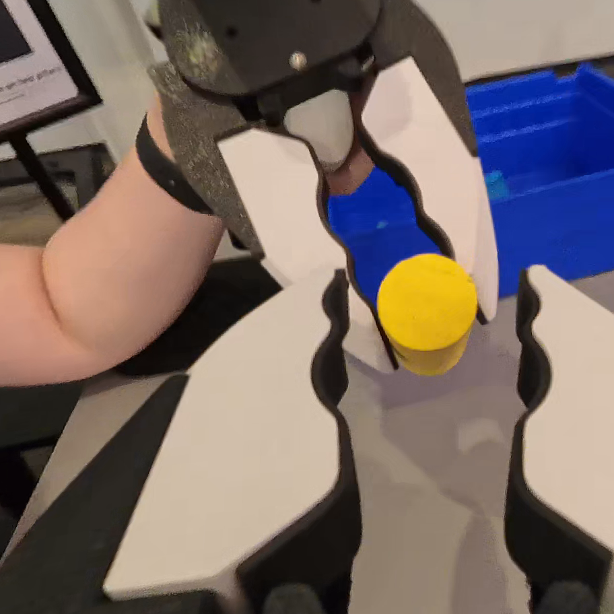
Input: Estimate the camera's range to the spot at (77, 373).
Output: In this image, the depth of the spot at (77, 373) is roughly 45.9 centimeters.
Input: Estimate the camera's range to the spot at (468, 610).
Output: In this image, the depth of the spot at (468, 610) is roughly 25.9 centimeters.
Input: Estimate the camera's range to the spot at (165, 227).
Output: In this image, the depth of the spot at (165, 227) is roughly 37.5 centimeters.
Input: Estimate the camera's range to the spot at (186, 218).
Output: In this image, the depth of the spot at (186, 218) is roughly 37.0 centimeters.
Input: Estimate the camera's range to the spot at (88, 430).
Output: In this image, the depth of the spot at (88, 430) is roughly 44.6 centimeters.
Input: Estimate the camera's range to the spot at (431, 299).
Output: In this image, the depth of the spot at (431, 299) is roughly 15.6 centimeters.
